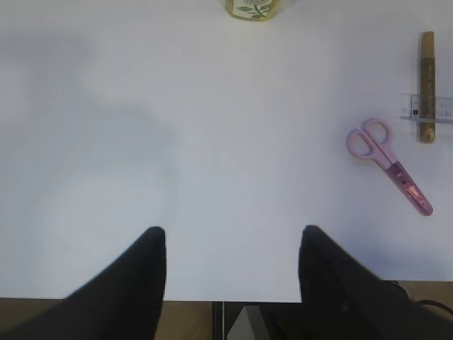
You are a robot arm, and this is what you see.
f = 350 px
Still short of the pink scissors at (390,162) after the jaws advance 30 inches straight ahead?
[A] No [B] Yes
[A] No
Is the pink scissors at (390,162) on the left or right of the gripper as seen in the photo?
[A] left [B] right
[B] right
